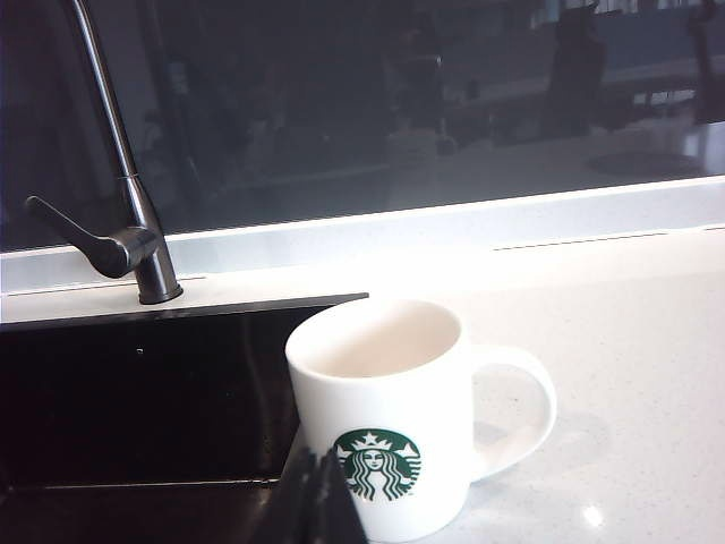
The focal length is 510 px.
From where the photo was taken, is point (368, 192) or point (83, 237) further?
point (368, 192)

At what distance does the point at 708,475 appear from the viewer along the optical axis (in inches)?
9.83

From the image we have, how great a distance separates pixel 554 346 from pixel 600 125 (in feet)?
1.002

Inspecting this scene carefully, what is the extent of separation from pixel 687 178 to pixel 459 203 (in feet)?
0.818

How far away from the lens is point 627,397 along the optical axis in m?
0.314

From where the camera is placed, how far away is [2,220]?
2.190 feet

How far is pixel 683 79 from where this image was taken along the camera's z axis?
1.778 feet

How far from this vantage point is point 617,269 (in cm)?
49.9

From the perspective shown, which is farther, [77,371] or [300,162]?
[300,162]

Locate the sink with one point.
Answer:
(137, 397)

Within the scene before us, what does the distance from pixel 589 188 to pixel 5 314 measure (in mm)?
697

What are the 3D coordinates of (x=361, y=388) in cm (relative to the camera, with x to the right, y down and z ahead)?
(-0.3, 4.6, 20.2)

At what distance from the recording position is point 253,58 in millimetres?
572

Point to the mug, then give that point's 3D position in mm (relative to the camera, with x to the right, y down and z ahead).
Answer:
(385, 421), at (7, 60, 207)

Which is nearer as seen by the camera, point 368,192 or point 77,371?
point 77,371

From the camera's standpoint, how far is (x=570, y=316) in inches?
16.57

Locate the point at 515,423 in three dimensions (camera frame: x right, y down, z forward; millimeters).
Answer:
(87, 90, 305)

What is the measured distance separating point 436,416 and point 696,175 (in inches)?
20.35

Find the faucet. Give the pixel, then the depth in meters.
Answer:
[126,193], 0.553 meters

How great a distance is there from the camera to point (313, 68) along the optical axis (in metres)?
0.572
